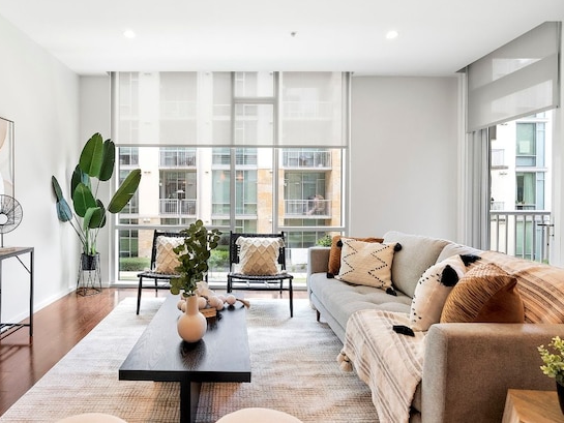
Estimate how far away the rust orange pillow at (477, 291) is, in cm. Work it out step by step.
Edge pixels: (442, 309), (524, 308)
Actual span ≈ 34.2 cm
Span in pixels = √((524 − 442)² + (309 − 308)²) = 82 px
Focal length ≈ 400 px
Distance from the camera = focal length × actual span / span in pixels = 400 × 34.2 / 82 = 166.8 cm
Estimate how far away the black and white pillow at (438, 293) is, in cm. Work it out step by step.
Edge pixels: (455, 255), (415, 331)
Actual span ≈ 44.6 cm
Span in pixels = √((455 − 415)² + (331 − 255)²) = 86 px
Distance from the camera = focal length × actual span / span in pixels = 400 × 44.6 / 86 = 207.4 cm
